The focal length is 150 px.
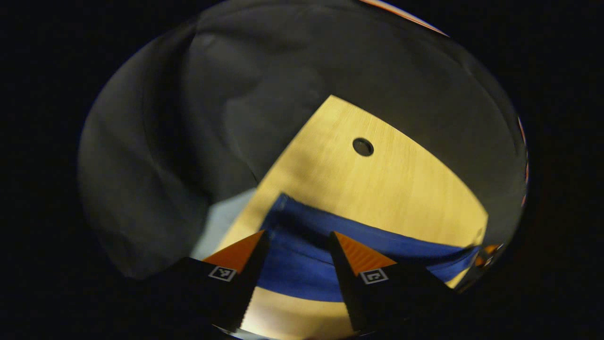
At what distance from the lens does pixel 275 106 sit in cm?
50.5

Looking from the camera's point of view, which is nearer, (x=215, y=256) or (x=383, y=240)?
(x=215, y=256)

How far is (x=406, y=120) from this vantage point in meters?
0.33

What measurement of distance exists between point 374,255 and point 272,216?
216mm

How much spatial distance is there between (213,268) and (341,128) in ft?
1.35

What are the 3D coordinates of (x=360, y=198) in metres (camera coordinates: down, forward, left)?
(0.062, 0.318, -0.134)

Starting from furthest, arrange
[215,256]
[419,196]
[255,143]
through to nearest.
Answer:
[255,143] → [419,196] → [215,256]

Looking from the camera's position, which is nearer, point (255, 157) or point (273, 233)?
point (273, 233)

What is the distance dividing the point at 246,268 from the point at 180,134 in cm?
56.5

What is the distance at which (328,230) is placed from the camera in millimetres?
277

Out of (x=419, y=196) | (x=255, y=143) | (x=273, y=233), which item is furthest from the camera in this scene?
(x=255, y=143)

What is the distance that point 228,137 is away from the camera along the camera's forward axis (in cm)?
61.9

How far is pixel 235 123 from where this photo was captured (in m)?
0.56

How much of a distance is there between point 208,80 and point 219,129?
0.27m

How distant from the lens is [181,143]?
428mm

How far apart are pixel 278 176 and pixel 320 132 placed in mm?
165

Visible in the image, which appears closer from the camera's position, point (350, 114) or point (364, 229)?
point (364, 229)

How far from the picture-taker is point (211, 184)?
2.543ft

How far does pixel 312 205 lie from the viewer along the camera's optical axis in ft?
0.98

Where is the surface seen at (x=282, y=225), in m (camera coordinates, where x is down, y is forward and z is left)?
(0.113, 0.270, 0.035)

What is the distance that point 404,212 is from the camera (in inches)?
12.50

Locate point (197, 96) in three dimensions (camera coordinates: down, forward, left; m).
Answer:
(-0.301, 0.361, 0.351)

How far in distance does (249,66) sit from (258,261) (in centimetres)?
50.4
